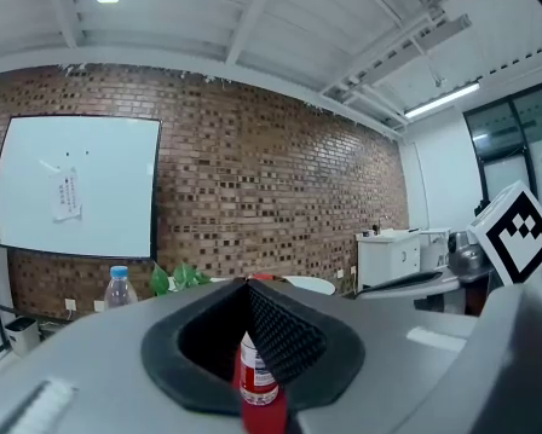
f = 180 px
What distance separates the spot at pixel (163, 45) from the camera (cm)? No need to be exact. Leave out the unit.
123
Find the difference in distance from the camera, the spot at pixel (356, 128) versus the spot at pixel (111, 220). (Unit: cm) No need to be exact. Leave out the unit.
175
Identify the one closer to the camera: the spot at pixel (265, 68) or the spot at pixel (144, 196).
spot at pixel (144, 196)
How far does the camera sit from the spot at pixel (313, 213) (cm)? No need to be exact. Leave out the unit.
198
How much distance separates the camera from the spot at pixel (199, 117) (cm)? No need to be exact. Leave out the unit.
138
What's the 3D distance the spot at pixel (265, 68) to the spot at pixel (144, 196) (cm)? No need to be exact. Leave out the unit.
211
